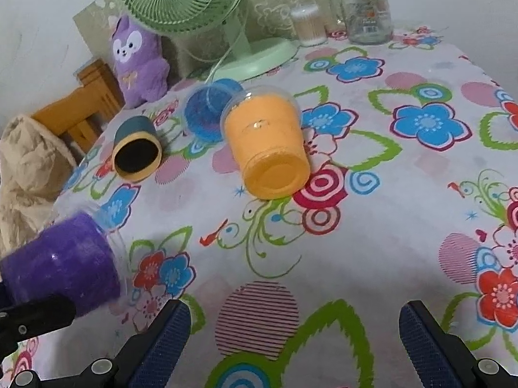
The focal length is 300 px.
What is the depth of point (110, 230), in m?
0.301
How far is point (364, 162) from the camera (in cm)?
25.2
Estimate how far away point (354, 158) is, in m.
0.259
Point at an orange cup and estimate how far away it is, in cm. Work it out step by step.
Pixel: (262, 121)
Edge pixels: (231, 150), (301, 135)
Apparent span = √((301 - 231)² + (150 - 135)²) = 72 px
Actual span ≈ 5.9 cm
Depth = focal length · actual span / apparent span = 300 · 5.9 / 72 = 24.6 cm
